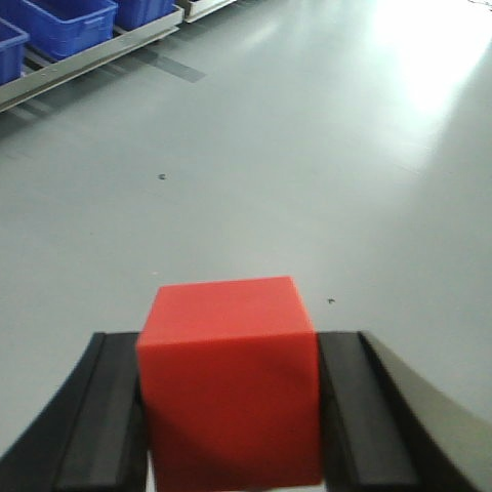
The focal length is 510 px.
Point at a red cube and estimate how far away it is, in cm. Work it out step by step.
Position in the image: (228, 349)
Opposite edges: (142, 392), (318, 379)
Span in pixels = sqrt((318 - 142)^2 + (392 - 379)^2) = 176 px
Actual span: about 3.6 cm
Distance from the camera = focal length * actual span / span in pixels = 510 * 3.6 / 176 = 10.4 cm
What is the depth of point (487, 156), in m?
2.266
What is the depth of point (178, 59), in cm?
245.9
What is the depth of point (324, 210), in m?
1.782
